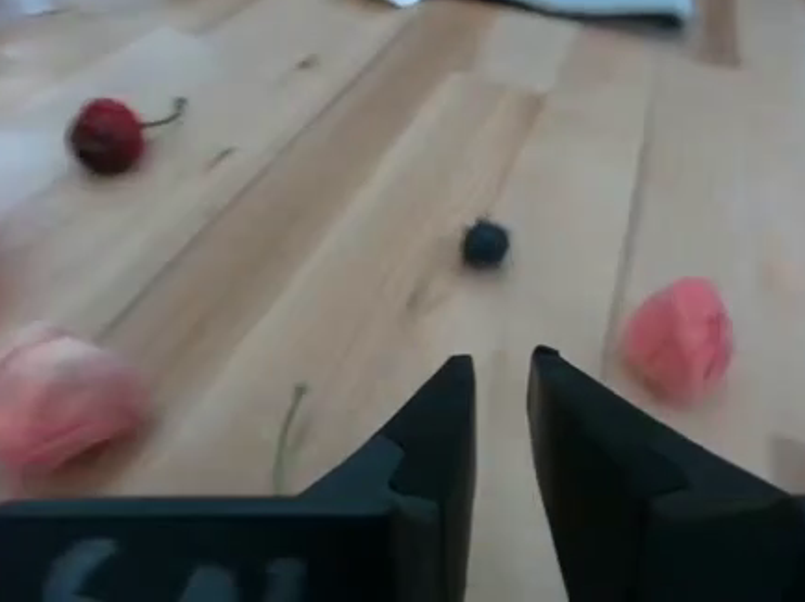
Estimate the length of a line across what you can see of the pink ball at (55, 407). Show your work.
Actual span ≈ 2.4 cm
Edges: (4, 356), (93, 445)
Span in pixels = √((93 - 4)² + (445 - 356)²) = 126 px
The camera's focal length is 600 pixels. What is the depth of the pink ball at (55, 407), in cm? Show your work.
Depth = focal length × actual span / span in pixels = 600 × 2.4 / 126 = 11.4 cm
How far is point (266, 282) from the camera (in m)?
0.168
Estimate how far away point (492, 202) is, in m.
0.205
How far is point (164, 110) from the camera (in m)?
0.224
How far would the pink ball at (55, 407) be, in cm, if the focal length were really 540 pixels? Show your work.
Depth = focal length × actual span / span in pixels = 540 × 2.4 / 126 = 10.3 cm
